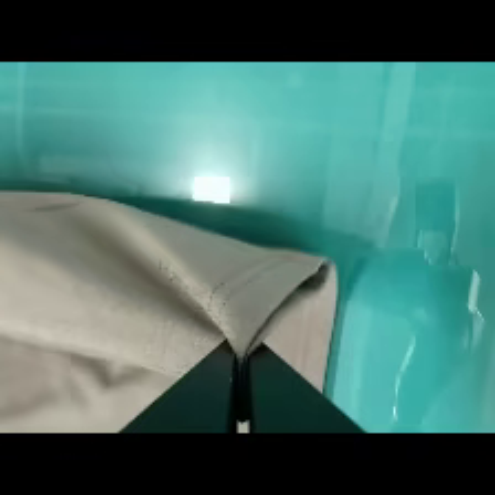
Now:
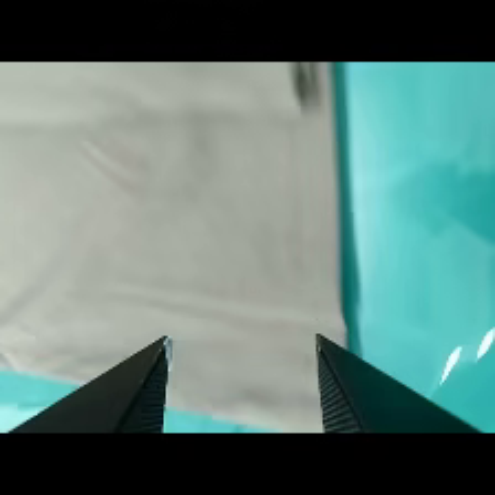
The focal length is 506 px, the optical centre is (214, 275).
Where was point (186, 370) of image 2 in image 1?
out of view
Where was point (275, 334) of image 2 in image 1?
out of view
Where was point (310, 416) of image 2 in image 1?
out of view
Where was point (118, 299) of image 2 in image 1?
out of view
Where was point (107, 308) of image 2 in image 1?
out of view
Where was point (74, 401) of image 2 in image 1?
on the gripper
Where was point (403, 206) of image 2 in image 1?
out of view
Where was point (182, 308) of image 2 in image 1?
out of view
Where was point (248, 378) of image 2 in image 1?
out of view
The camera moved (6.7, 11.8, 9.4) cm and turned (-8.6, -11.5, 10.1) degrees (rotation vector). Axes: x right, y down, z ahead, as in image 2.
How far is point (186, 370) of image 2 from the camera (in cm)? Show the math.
Same point in image 1: out of view, so can't triangulate
Estimated depth ≈ 36.4 cm
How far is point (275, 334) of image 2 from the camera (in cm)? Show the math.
Same point in image 1: out of view, so can't triangulate
Estimated depth ≈ 31.8 cm
